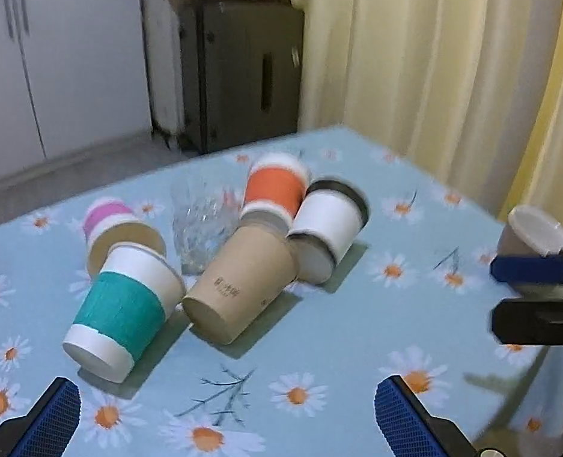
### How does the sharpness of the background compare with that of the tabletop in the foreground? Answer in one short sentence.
The background is blurrier than the tabletop in the foreground.

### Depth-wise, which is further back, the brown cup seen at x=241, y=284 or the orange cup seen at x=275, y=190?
orange cup

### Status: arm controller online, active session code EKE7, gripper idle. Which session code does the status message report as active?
Session code EKE7

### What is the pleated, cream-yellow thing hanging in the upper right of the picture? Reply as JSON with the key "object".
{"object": "curtain"}

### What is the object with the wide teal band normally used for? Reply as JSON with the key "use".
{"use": "holding drinks"}

